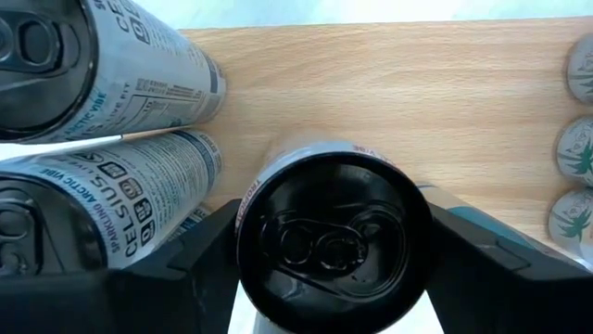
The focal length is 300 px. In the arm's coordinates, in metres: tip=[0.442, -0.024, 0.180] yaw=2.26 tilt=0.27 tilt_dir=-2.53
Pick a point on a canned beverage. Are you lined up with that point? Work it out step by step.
Canned beverage: pixel (334, 217)
Spot straight below the gripper: (325, 219)
Offset right in the picture ≈ 0.000 m
Offset up in the picture ≈ 0.008 m
Picture right, in the arm's axes = (cos(yaw), sin(yaw)) = (cos(2.26), sin(2.26)) = (-0.636, 0.772)
Picture up, in the arm's axes = (-sin(yaw), cos(yaw)) = (-0.772, -0.636)
Move = offset right × picture right + offset up × picture up = 0.000 × (-0.636, 0.772) + 0.008 × (-0.772, -0.636) = (-0.006, -0.005) m
Target = tip + move = (0.442, -0.024) + (-0.006, -0.005) = (0.436, -0.029) m
Distance to move = √((-0.006)² + (-0.005)²) = 0.008 m
Lined up (within 0.02 m)? 0.008 < 0.02, so yes
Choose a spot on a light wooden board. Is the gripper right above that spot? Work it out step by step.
Light wooden board: pixel (443, 93)
Spot straight below the gripper: (325, 219)
Offset right in the picture ≈ 0.106 m
Offset up in the picture ≈ 0.066 m
Picture right, in the arm's axes = (cos(yaw), sin(yaw)) = (cos(2.26), sin(2.26)) = (-0.636, 0.772)
Picture up, in the arm's axes = (-sin(yaw), cos(yaw)) = (-0.772, -0.636)
Move = offset right × picture right + offset up × picture up = 0.106 × (-0.636, 0.772) + 0.066 × (-0.772, -0.636) = (-0.118, 0.040) m
Target = tip + move = (0.442, -0.024) + (-0.118, 0.040) = (0.324, 0.016) m
Distance to move = √((-0.118)² + 0.040²) = 0.125 m
Lined up (within 0.02 m)? 0.125 ≥ 0.02, so no
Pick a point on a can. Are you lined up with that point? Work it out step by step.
Can: pixel (106, 75)
Spot straight below the gripper: (325, 219)
Offset right in the picture ≈ -0.062 m
Offset up in the picture ≈ 0.046 m
Picture right, in the arm's axes = (cos(yaw), sin(yaw)) = (cos(2.26), sin(2.26)) = (-0.636, 0.772)
Picture up, in the arm's axes = (-sin(yaw), cos(yaw)) = (-0.772, -0.636)
Move = offset right × picture right + offset up × picture up = -0.062 × (-0.636, 0.772) + 0.046 × (-0.772, -0.636) = (0.004, -0.077) m
Target = tip + move = (0.442, -0.024) + (0.004, -0.077) = (0.446, -0.101) m
Distance to move = √(0.004² + (-0.077)²) = 0.077 m
Lined up (within 0.02 m)? 0.077 ≥ 0.02, so no
